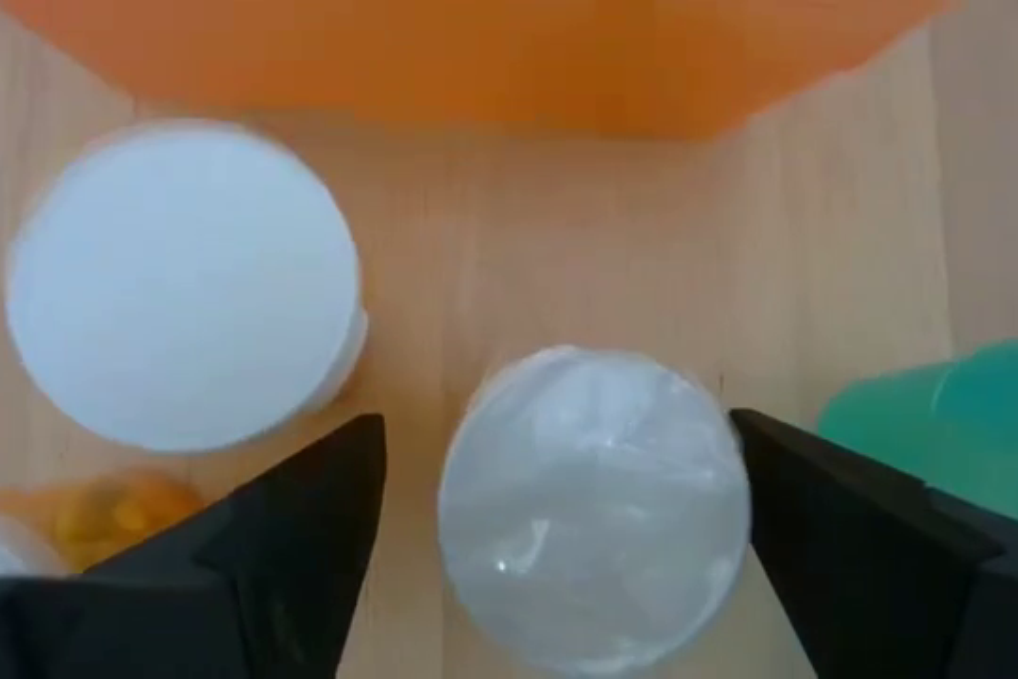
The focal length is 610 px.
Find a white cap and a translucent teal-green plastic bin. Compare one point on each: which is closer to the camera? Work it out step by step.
White cap: pixel (189, 319), depth ≈ 7.9 cm
Translucent teal-green plastic bin: pixel (988, 423), depth ≈ 10.8 cm
Compare the depths: 7.9 < 10.8
Answer: white cap
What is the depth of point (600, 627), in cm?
8.5
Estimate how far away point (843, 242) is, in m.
0.17
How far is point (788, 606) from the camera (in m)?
0.09
